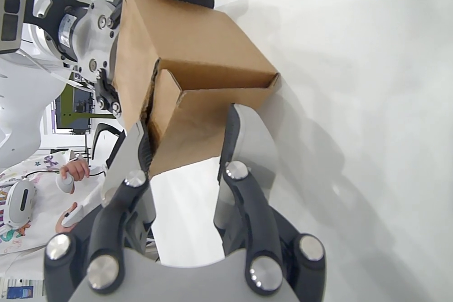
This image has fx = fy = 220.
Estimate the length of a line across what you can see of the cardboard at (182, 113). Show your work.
Real size ≈ 12.4 cm
Edge pixels: (168, 170), (208, 9)
Size in pixels = √((208 - 168)² + (170 - 9)²) = 166 px
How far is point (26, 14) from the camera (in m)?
0.177
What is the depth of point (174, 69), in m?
0.110
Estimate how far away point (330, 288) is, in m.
0.111
